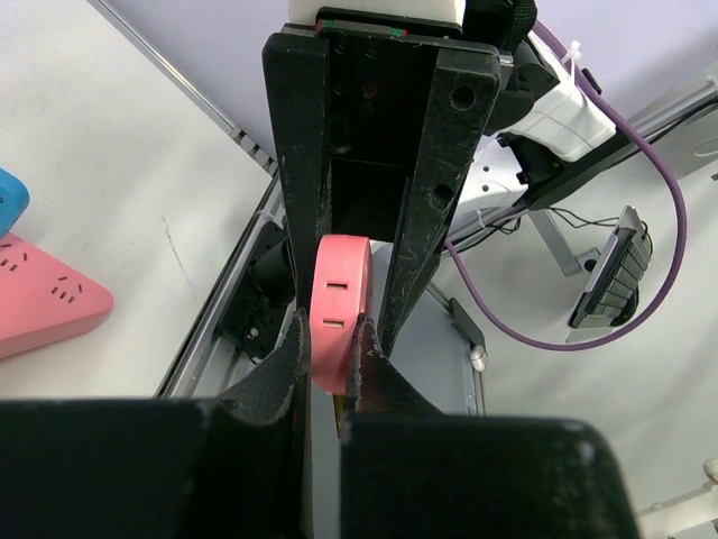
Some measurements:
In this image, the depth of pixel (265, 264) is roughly 50.5 centimetres.
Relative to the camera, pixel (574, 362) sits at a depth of 111.9 centimetres.
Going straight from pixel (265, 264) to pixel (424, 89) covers 38.2 centimetres.
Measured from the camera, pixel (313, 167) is 15.4 centimetres away.
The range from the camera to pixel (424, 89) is 15.0 centimetres.
